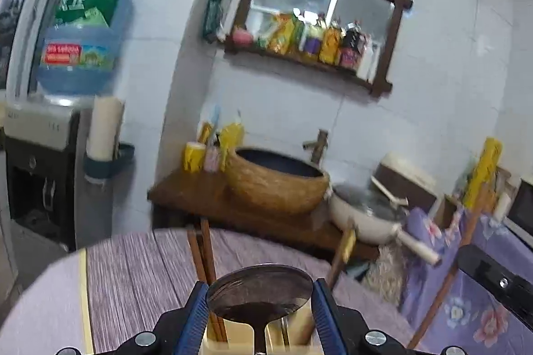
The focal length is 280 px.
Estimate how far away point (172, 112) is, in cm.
85.3
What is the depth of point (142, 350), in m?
0.069
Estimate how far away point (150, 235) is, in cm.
60.4
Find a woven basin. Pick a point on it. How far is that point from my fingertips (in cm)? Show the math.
Where the fingertips would meet: pixel (260, 287), depth ≈ 13.1 cm
Woven basin: pixel (271, 179), depth ≈ 82.7 cm
Forward = object depth - fingertip depth = 82.7 - 13.1 = 69.6 cm
Right of the fingertips ≈ 3.1 cm
Down from the fingertips ≈ -14.1 cm
Total distance = √(forward² + right² + down²) = √(69.6² + 3.1² + (-14.1)²) = 71.1 cm
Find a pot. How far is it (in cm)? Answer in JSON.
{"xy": [378, 222], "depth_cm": 81.2}
